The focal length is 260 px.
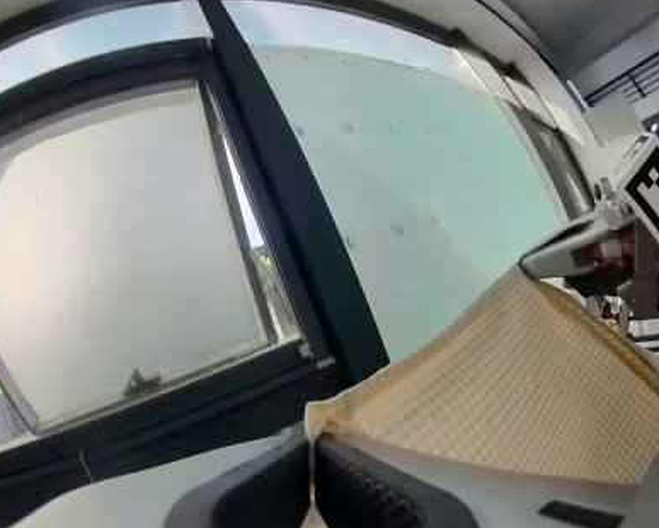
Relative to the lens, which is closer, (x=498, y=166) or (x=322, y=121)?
(x=322, y=121)

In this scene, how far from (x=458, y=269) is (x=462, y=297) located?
3.09 inches

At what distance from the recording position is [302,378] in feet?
1.21

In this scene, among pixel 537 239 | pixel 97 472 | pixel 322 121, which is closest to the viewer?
pixel 97 472

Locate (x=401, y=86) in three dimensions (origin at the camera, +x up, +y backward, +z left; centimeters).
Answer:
(68.3, -90.4, -27.7)

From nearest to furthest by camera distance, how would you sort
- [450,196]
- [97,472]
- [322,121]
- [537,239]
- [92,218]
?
[97,472]
[92,218]
[322,121]
[450,196]
[537,239]

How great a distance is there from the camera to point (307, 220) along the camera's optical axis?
0.43 m

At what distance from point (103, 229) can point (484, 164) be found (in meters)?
1.26

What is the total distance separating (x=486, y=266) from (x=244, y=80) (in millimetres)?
824

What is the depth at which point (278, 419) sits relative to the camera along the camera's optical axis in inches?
13.11

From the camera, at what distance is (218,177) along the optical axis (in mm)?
523

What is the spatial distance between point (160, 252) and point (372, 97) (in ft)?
2.56

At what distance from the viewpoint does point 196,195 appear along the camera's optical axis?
1.667 ft

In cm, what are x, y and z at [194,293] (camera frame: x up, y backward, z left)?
(-5.2, -45.1, 25.8)

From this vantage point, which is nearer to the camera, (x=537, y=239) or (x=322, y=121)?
(x=322, y=121)

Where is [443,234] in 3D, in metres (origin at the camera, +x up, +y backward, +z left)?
(0.091, -0.718, -0.324)

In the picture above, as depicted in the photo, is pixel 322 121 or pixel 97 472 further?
pixel 322 121

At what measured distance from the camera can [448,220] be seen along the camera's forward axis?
0.75 metres

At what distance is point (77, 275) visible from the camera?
390mm

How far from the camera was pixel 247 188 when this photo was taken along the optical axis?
1.438 ft

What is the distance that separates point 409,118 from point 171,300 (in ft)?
2.97

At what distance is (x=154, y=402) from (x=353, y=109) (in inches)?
33.77

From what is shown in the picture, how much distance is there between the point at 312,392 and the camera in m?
0.37
